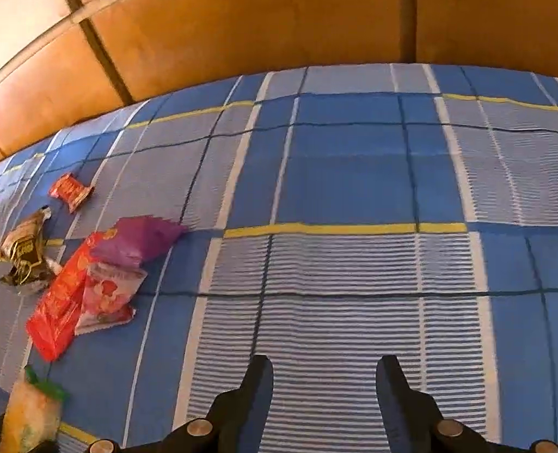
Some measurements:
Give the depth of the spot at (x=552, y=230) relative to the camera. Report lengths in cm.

17.4 cm

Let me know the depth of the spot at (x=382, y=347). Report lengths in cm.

16.3 cm

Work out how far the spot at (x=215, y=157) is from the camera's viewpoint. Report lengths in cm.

28.5 cm

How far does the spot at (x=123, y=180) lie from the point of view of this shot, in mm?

305 mm

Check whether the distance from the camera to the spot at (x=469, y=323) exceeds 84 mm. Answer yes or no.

yes

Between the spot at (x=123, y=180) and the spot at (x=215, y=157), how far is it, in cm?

10.0 cm

